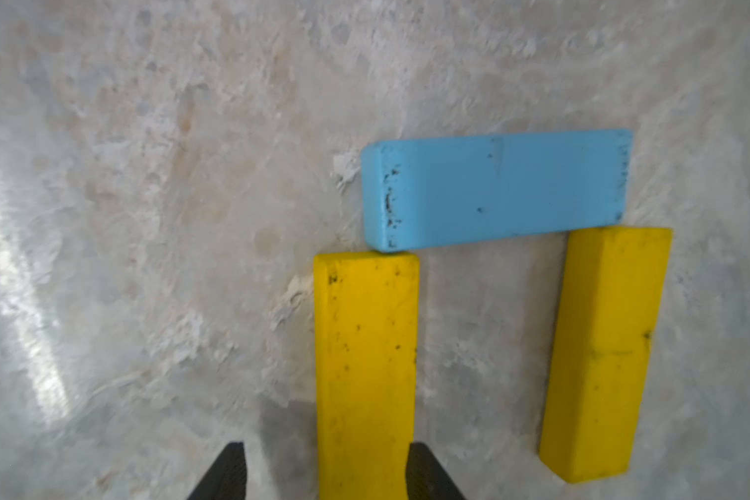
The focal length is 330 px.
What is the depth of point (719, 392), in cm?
15.9
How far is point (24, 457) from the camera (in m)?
0.096
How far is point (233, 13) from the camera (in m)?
0.089
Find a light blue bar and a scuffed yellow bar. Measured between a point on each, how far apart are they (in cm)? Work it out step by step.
Light blue bar: pixel (498, 190), depth ≈ 9.9 cm
Scuffed yellow bar: pixel (364, 374), depth ≈ 9.9 cm
Difference in the image plane ≈ 6.5 cm
Depth difference = 9.9 − 9.9 = 0.0 cm
Straight-line distance = √(difference in the image plane² + depth difference²) = √(6.5² + 0.0²) = 6.5 cm
